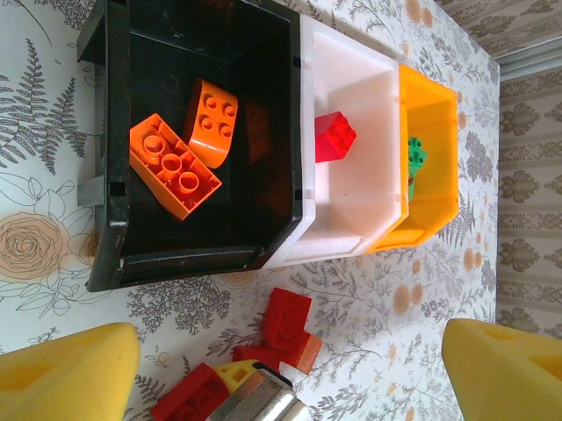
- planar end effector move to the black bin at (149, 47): left: 4 inches; up: 3 inches
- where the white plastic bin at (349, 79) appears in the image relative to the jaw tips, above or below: above
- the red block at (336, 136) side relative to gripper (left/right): right
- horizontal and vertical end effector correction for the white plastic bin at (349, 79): right: 2 inches; up: 2 inches
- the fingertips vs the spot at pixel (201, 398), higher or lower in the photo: higher
